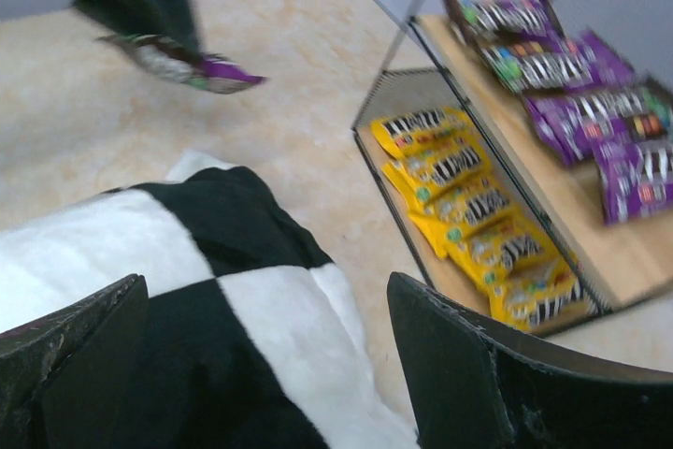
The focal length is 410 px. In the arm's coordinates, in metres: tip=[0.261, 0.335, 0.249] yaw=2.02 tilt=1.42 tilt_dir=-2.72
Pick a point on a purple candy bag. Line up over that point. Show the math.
Purple candy bag: pixel (637, 164)
Where the gripper would land: (243, 340)
Gap right in the image ~ 0.255 m
Gap up in the image ~ 0.117 m
Image right, in the arm's axes = (cos(yaw), sin(yaw)) = (cos(2.02), sin(2.02)) = (-0.434, 0.901)
Image up, in the arm's axes = (-sin(yaw), cos(yaw)) = (-0.901, -0.434)
Move = gap right * image right + gap up * image up = 0.255 * (-0.434, 0.901) + 0.117 * (-0.901, -0.434) = (-0.216, 0.179) m
Goal = tip + move = (0.261, 0.335) + (-0.216, 0.179) = (0.045, 0.514) m
Distance to move = sqrt((-0.216)**2 + 0.179**2) = 0.281 m
Lined up to begin with (within 0.02 m)? 0.281 >= 0.02, so no
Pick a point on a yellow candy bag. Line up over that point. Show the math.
Yellow candy bag: pixel (405, 133)
Where the gripper would land: (243, 340)
Gap right in the image ~ 0.194 m
Gap up in the image ~ 0.287 m
Image right, in the arm's axes = (cos(yaw), sin(yaw)) = (cos(2.02), sin(2.02)) = (-0.434, 0.901)
Image up, in the arm's axes = (-sin(yaw), cos(yaw)) = (-0.901, -0.434)
Move = gap right * image right + gap up * image up = 0.194 * (-0.434, 0.901) + 0.287 * (-0.901, -0.434) = (-0.343, 0.050) m
Goal = tip + move = (0.261, 0.335) + (-0.343, 0.050) = (-0.082, 0.385) m
Distance to move = sqrt((-0.343)**2 + 0.050**2) = 0.347 m
Lined up to begin with (within 0.02 m)? 0.347 >= 0.02, so no
